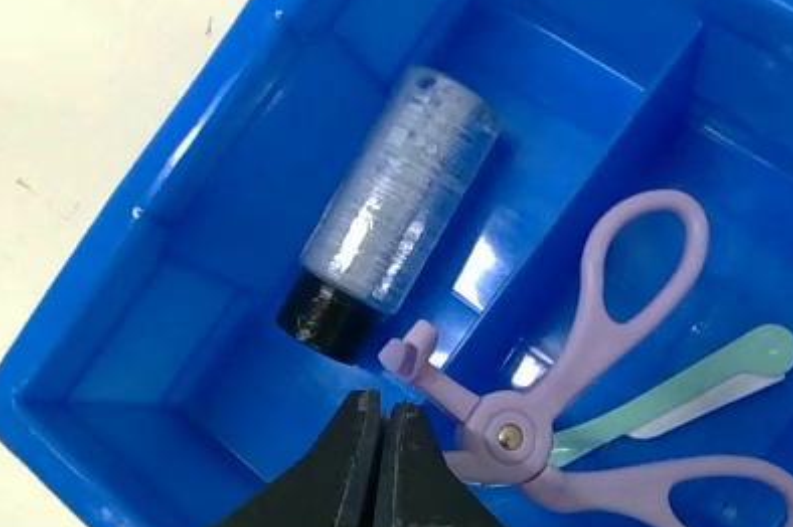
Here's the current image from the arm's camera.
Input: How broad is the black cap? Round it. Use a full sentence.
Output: The physical width of the black cap comes out to 1 inch.
